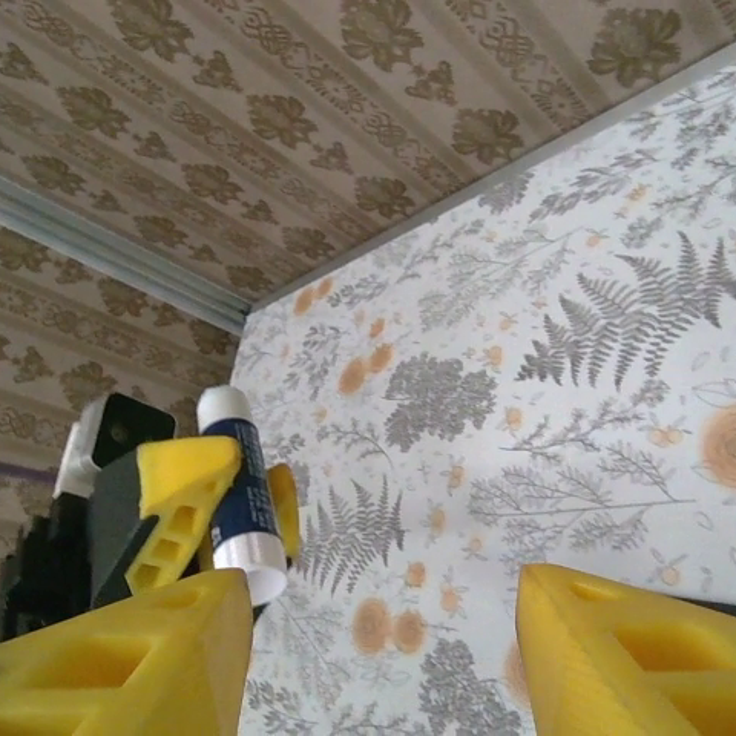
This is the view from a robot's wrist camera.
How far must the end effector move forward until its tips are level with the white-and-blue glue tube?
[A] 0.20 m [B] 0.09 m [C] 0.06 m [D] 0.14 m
B
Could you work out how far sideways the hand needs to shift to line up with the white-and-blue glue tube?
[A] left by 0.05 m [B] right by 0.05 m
A
